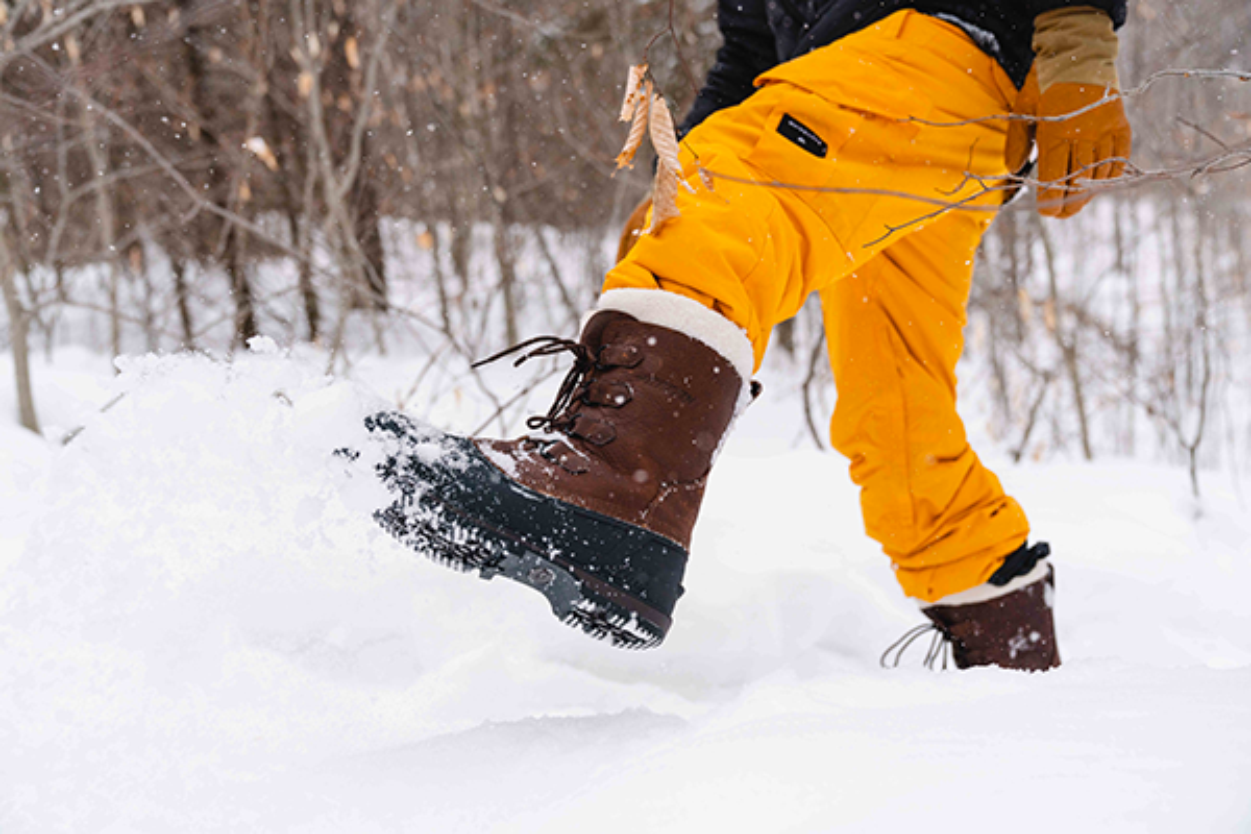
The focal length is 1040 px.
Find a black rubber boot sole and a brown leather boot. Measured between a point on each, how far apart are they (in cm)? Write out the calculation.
Black rubber boot sole: at (528, 538), depth: about 89.4 cm
Brown leather boot: at (584, 470), depth: about 93.0 cm
Difference across the image: about 7.4 cm
Depth difference = 93.0 - 89.4 = 3.6 cm
Straight-line distance = sqrt(difference across the image^2 + depth difference^2) = sqrt(7.4^2 + 3.6^2) = 8.2 cm
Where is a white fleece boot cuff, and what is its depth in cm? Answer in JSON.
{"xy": [684, 322], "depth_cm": 94.3}
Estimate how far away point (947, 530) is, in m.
1.239
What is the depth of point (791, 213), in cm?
99.9
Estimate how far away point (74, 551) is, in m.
0.962
